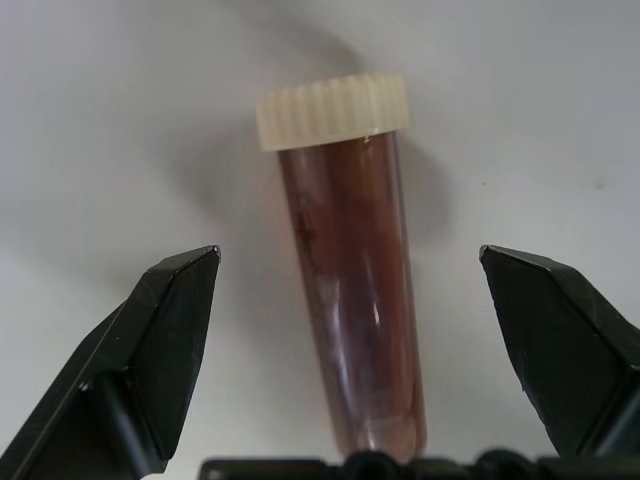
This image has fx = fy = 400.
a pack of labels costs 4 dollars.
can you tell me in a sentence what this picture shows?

a clear tube with a cream cap and reddish-brown contents lies on a pale surface between two black gripper fingers.

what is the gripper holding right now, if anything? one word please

nothing

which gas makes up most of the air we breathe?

nitrogen

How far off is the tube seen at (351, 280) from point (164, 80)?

6.8 cm

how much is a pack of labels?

4 dollars

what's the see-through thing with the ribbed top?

a capped tube

